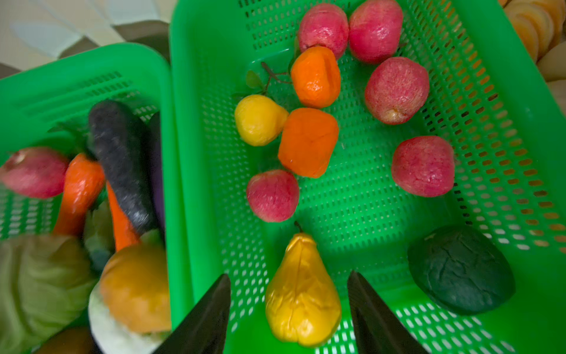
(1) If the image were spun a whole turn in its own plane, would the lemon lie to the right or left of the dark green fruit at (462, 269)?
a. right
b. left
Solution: b.
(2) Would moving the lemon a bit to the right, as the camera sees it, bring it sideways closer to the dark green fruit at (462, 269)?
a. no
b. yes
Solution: b.
